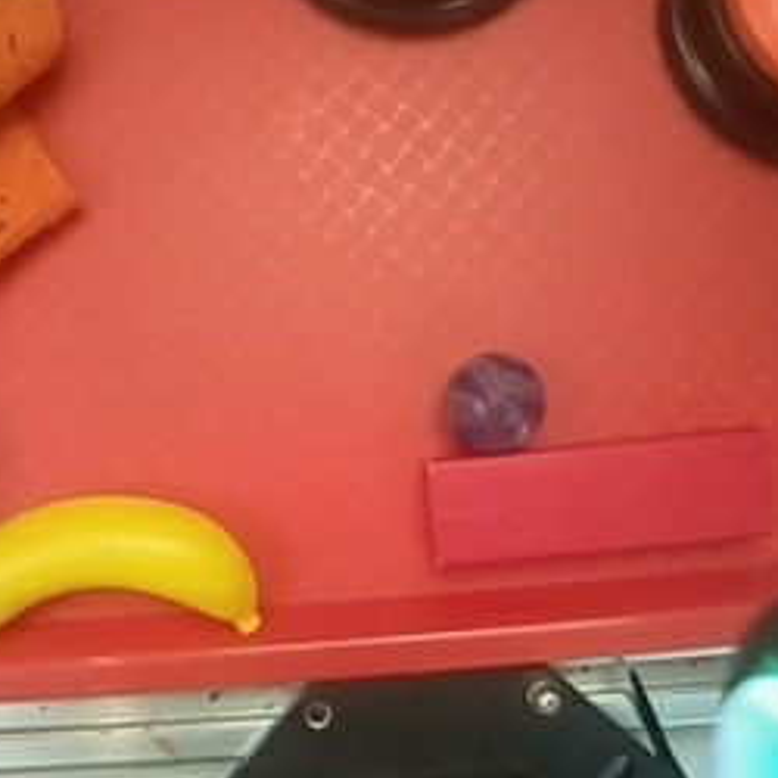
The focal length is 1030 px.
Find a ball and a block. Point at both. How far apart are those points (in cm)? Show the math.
Ball: at (499, 399), depth ≈ 26.8 cm
Block: at (599, 499), depth ≈ 27.8 cm
Offset in the image plane ≈ 3.9 cm
Depth offset = 27.8 − 26.8 = 1.0 cm
Distance = √(offset in the image plane² + depth offset²) = √(3.9² + 1.0²) = 4.0 cm
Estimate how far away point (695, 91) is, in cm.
29.3
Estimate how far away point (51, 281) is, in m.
0.287
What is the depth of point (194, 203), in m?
0.289
